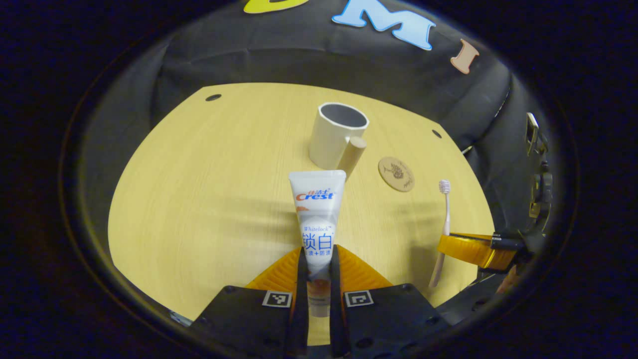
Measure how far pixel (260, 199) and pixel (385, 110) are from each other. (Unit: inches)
about 19.1 in
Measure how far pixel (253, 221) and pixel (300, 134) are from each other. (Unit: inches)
about 7.7 in
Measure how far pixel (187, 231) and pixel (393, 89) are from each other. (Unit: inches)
about 27.5 in
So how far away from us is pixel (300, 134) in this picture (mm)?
about 288 mm
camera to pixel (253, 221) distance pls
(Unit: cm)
about 18.8 cm
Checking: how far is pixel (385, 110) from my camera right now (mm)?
about 442 mm
